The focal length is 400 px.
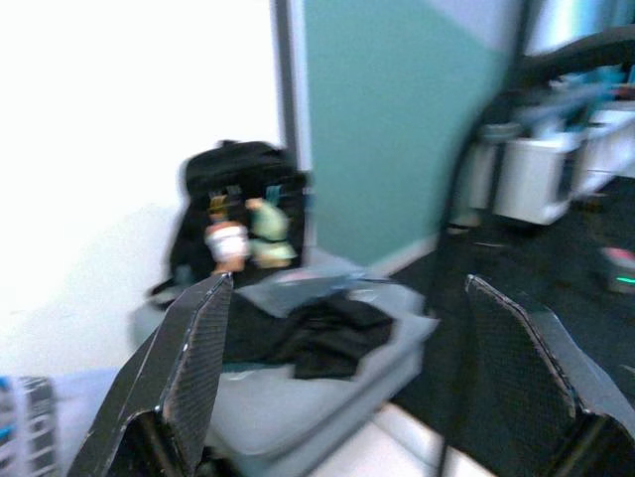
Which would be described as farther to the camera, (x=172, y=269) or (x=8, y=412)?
(x=172, y=269)

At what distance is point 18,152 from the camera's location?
0.822 m

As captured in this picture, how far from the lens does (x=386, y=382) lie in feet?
3.120

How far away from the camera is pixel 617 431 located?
63 millimetres

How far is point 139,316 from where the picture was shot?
40.37 inches

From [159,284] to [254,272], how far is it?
349 millimetres

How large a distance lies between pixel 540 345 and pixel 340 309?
788 mm

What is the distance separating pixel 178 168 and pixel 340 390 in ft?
2.257

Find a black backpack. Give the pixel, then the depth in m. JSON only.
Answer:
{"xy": [234, 214], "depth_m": 0.910}

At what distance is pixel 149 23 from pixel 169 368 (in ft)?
3.417

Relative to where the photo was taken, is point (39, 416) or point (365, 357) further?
point (365, 357)

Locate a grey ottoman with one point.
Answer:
(283,405)

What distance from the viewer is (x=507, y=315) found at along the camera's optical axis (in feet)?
0.292

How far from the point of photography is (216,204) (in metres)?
0.903

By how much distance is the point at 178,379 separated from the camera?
72 millimetres

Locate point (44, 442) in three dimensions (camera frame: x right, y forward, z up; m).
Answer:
(-0.255, 0.371, -0.198)

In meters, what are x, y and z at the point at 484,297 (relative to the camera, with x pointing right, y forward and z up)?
(0.042, 0.101, -0.017)

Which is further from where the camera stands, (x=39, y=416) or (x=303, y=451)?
(x=303, y=451)

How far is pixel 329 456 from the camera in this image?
1043 millimetres
